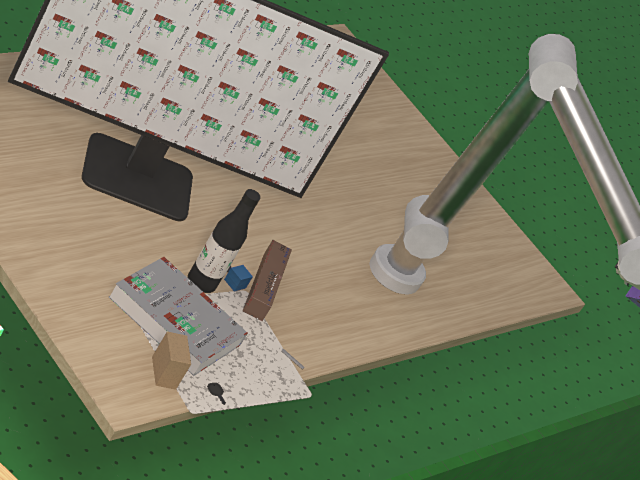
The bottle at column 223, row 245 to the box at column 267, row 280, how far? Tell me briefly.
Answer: Approximately 15 centimetres.
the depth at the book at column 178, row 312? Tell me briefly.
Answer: Estimated at 341 centimetres.
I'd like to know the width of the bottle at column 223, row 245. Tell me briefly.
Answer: My estimate is 6 centimetres.
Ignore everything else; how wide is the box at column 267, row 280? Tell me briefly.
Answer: 5 centimetres
